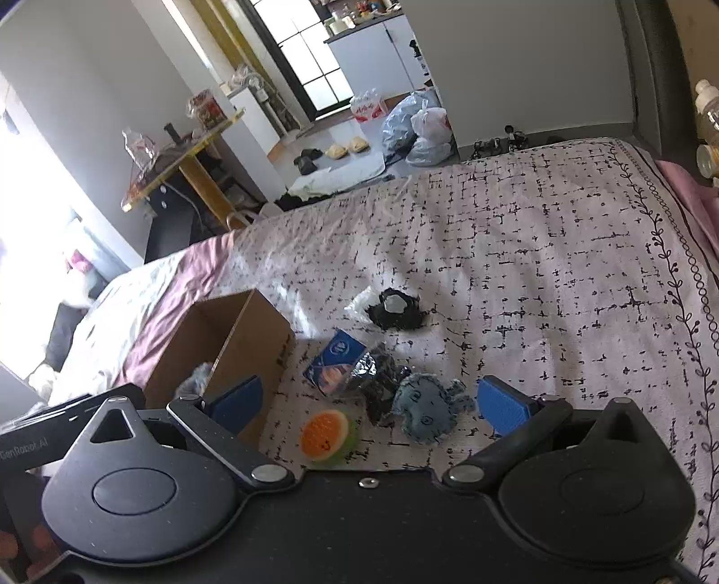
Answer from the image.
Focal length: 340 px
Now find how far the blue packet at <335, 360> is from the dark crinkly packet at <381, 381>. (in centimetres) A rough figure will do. 8
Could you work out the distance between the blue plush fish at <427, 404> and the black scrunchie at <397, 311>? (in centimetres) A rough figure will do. 14
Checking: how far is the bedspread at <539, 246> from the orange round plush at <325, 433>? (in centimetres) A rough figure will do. 33
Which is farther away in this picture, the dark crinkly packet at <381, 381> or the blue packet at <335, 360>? blue packet
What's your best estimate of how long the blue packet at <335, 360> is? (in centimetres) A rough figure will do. 7
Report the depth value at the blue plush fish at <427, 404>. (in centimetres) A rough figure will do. 28
